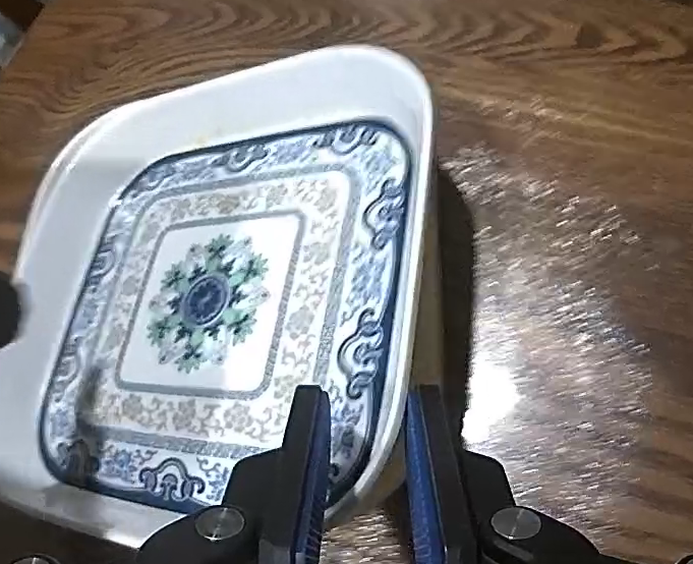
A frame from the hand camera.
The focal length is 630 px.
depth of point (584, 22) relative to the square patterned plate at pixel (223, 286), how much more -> Around 31 mm deeper.
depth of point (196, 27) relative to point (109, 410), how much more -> Around 89 mm deeper.
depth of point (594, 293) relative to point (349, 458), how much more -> Around 28 mm deeper.
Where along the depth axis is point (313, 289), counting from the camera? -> That's 166 mm.
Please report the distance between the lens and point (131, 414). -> Close to 171 mm.
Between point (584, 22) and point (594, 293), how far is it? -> The distance is about 110 mm.
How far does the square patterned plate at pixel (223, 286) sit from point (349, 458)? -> My estimate is 65 mm.
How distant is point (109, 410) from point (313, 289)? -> About 72 mm.
